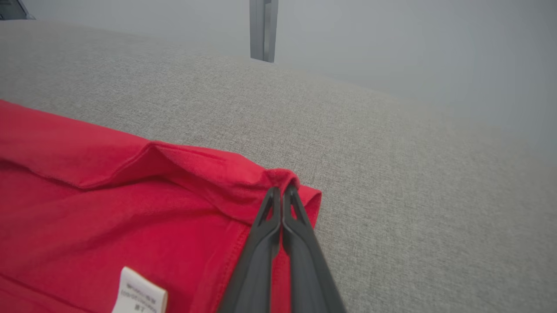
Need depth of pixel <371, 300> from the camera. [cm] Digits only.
11.7
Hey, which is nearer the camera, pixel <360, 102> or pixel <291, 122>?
pixel <291, 122>
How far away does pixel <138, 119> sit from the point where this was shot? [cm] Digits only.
18.8
